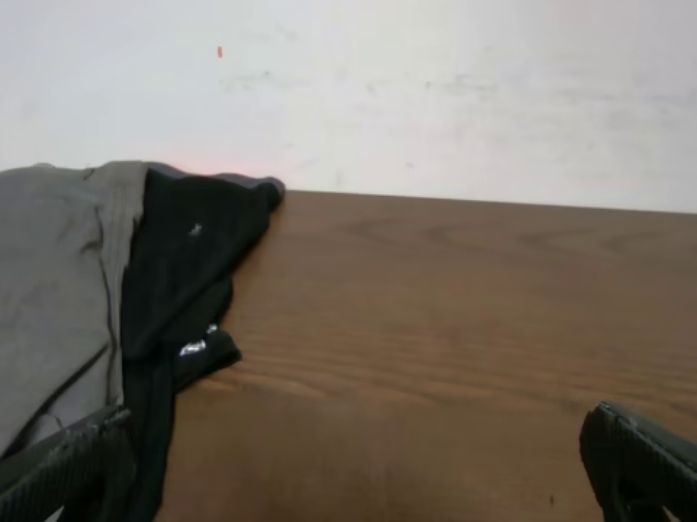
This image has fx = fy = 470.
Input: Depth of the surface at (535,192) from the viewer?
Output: 23.8 in
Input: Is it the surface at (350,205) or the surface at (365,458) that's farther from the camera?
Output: the surface at (350,205)
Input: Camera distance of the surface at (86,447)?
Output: 3.1 in
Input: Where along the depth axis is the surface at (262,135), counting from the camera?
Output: 23.3 in
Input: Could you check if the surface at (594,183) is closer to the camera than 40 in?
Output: yes
